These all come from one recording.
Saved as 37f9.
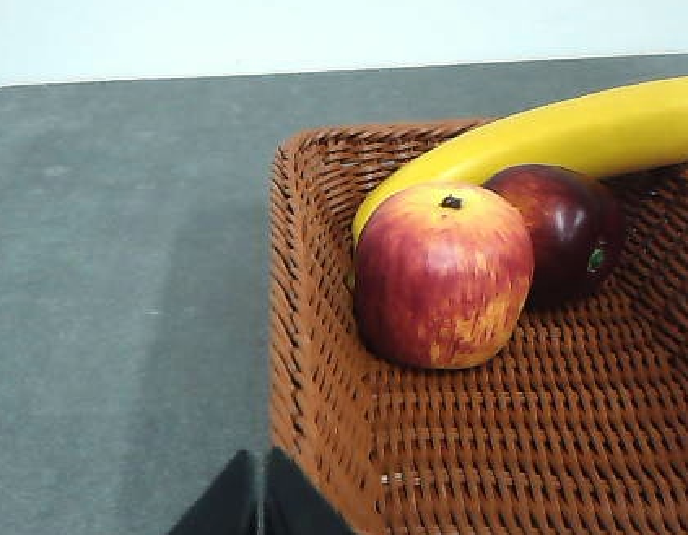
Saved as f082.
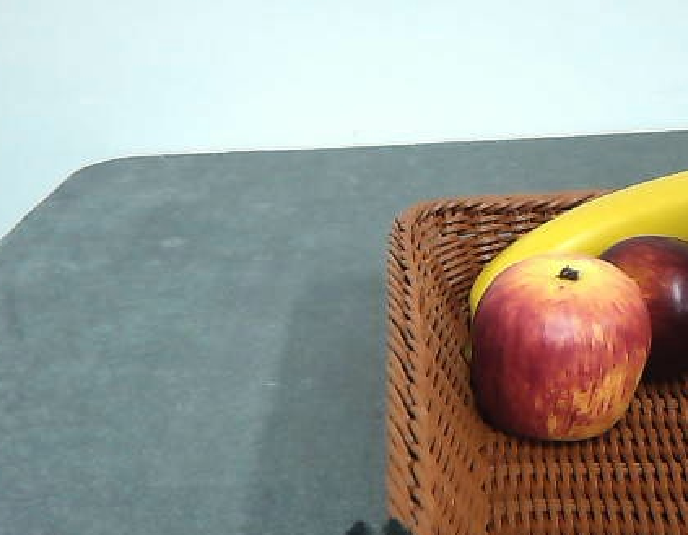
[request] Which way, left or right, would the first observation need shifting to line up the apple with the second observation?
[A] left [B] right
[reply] B
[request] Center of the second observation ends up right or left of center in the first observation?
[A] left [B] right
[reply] A
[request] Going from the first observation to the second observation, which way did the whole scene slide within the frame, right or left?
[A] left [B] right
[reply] B
